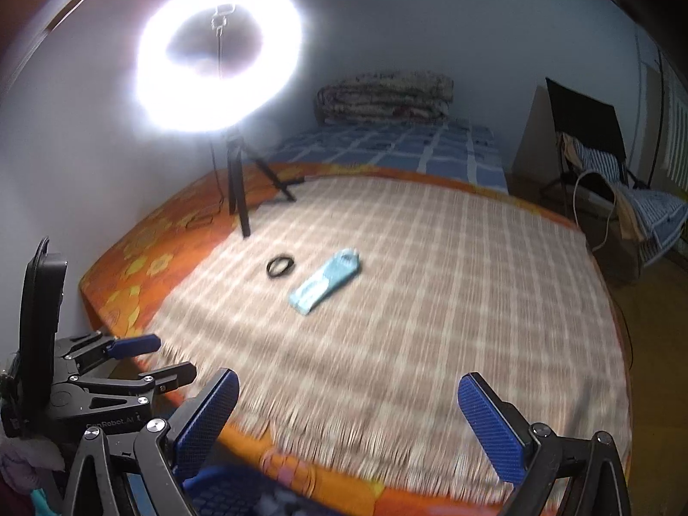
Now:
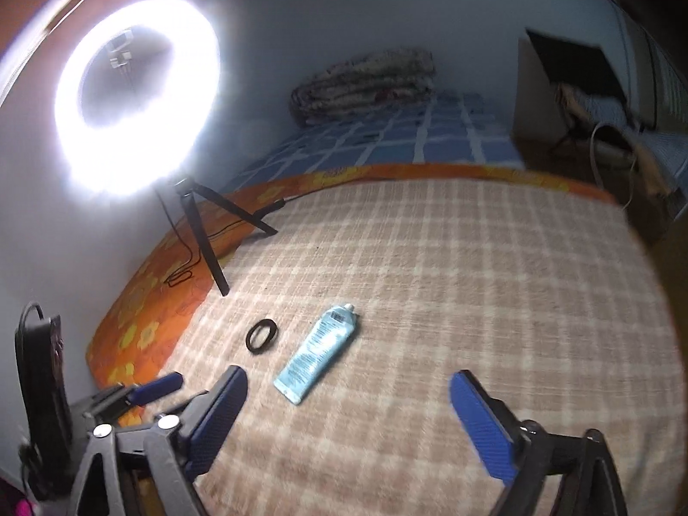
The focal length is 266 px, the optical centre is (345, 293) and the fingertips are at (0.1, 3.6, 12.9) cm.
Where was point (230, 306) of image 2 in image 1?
[251, 245]
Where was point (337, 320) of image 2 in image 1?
[345, 261]
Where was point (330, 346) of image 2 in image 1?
[337, 276]
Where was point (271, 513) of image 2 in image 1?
[270, 399]
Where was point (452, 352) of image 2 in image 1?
[429, 294]
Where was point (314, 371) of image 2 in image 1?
[323, 291]
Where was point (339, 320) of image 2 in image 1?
[346, 261]
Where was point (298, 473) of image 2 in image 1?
[300, 363]
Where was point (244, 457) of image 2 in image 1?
[252, 352]
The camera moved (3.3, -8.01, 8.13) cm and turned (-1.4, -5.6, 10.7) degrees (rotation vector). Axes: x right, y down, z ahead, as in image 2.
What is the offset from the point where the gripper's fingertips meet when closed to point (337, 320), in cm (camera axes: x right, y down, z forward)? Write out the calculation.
Match in image 1: (345, 261)
Lens distortion: small
Corrected for the turn = (345, 261) rotated by (1.4, 5.6, -10.7) degrees = (364, 252)
Shift in y = 252 - 320 = -68 px
Pixels from centre = 252 - 293 = -41 px
Depth = (focal length × move down - pixels from centre × move ahead) / shift = (266 × (-8.01) - (-41) × 8.13) / (-68) = (-2130.66 - (-333.33)) / (-68) = -1797.33 / (-68) = 26.4 cm
Right of the camera = (x - centre x) × depth / focal length = (337 - 345) × 26.4 / 266 = -0.8 cm
Down from the camera = (y - centre y) × depth / focal length = (320 - 293) × 26.4 / 266 = 2.7 cm
From the fingertips = (right, down, depth) - fingertips = (-0.8, 2.7, 26.4) - (0.1, 3.6, 12.9) = (-0.9, -0.9, 13.5) cm
Would the fingertips close on that exact spot? no
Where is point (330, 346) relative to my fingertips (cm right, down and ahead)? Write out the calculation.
Match in image 1: (337, 276)
Lens distortion: small
Corrected for the turn = (337, 276) rotated by (1.4, 5.6, -10.7) degrees = (359, 269)
Shift in y = 269 - 346 = -77 px
Pixels from centre = 269 - 293 = -24 px
Depth = (focal length × move down - pixels from centre × move ahead) / shift = (266 × (-8.01) - (-24) × 8.13) / (-77) = (-2130.66 - (-195.12)) / (-77) = -1935.54 / (-77) = 25.1 cm
Right of the camera = (x - centre x) × depth / focal length = (330 - 345) × 25.1 / 266 = -1.4 cm
Down from the camera = (y - centre y) × depth / focal length = (346 - 293) × 25.1 / 266 = 5.0 cm
From the fingertips = (right, down, depth) - fingertips = (-1.4, 5.0, 25.1) - (0.1, 3.6, 12.9) = (-1.5, 1.4, 12.2) cm
Would the fingertips close on that exact spot? no
